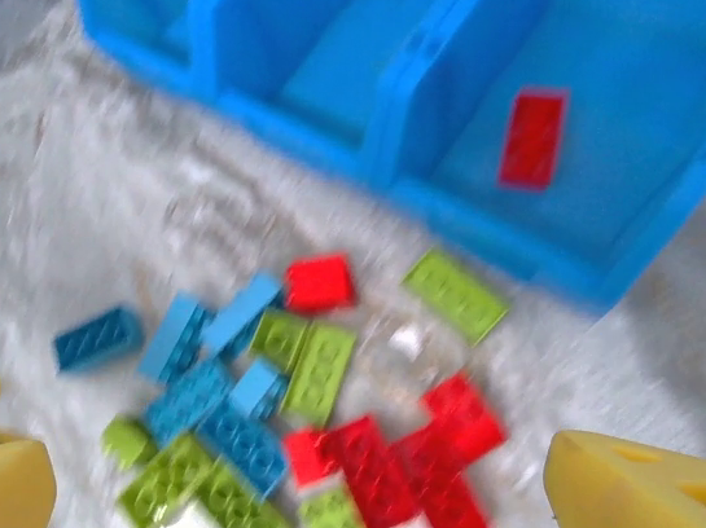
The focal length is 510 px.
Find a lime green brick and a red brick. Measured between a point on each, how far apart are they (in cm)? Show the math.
Lime green brick: pixel (454, 294), depth ≈ 33.3 cm
Red brick: pixel (533, 139), depth ≈ 33.3 cm
Difference across the image ≈ 11.6 cm
Depth difference = 33.3 − 33.3 = 0.0 cm
Straight-line distance = √(difference across the image² + depth difference²) = √(11.6² + 0.0²) = 11.6 cm
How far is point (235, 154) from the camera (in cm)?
42.6
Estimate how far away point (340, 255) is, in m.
0.338
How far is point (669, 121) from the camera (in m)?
0.338
